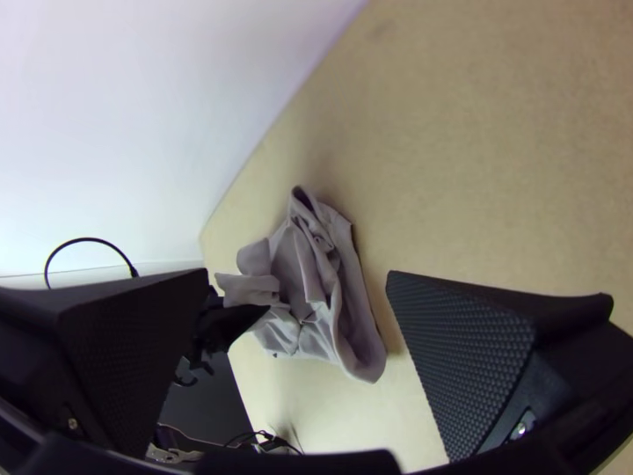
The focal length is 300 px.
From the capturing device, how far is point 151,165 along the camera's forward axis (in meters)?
0.48

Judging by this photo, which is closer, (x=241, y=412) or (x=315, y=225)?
(x=315, y=225)

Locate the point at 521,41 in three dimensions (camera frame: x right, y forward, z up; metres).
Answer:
(0.149, 0.141, 0.130)

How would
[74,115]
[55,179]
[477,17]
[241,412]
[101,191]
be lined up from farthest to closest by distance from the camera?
[241,412] > [101,191] > [55,179] > [74,115] > [477,17]

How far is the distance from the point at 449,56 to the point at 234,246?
0.58m

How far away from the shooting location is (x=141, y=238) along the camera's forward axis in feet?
2.69

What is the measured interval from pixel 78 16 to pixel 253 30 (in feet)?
0.65

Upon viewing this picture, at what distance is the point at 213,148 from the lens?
1.610 ft

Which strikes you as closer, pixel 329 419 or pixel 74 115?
pixel 74 115

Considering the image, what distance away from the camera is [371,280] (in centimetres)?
32.2

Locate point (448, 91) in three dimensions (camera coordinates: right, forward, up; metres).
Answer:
(0.109, 0.205, 0.114)

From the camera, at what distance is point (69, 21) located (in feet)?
0.52

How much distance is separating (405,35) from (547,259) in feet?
0.73

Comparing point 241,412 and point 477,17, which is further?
point 241,412

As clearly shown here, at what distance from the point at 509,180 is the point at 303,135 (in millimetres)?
270

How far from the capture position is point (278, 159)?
1.463ft

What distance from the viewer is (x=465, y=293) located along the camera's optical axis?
2.64 inches

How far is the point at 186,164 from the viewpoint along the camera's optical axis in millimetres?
511

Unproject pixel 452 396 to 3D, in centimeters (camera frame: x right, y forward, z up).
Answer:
(3.7, 6.9, -4.5)

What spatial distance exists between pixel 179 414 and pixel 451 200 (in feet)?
6.29

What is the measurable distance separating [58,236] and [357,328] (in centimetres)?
81.8

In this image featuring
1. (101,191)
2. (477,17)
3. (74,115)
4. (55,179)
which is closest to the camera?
(477,17)

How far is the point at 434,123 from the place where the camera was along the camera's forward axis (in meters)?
0.22
